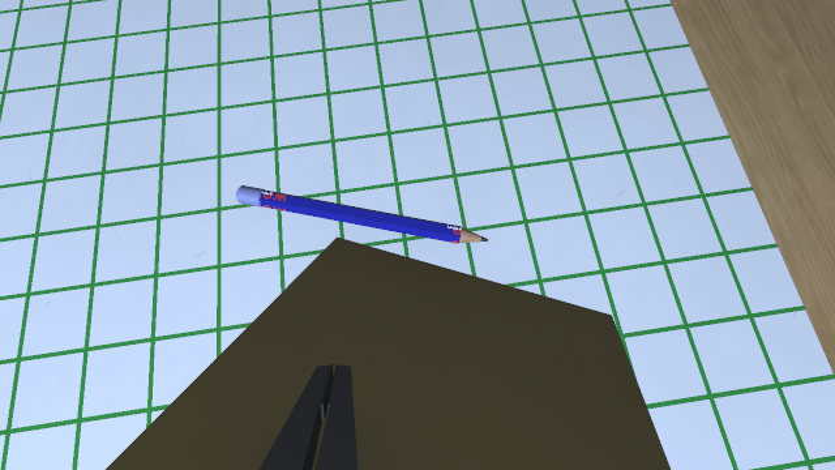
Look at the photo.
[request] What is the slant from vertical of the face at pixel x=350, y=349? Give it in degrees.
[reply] 42
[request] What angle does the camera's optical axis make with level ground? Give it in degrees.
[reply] 71
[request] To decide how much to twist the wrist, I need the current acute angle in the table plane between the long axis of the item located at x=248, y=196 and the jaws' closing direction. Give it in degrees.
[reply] 11
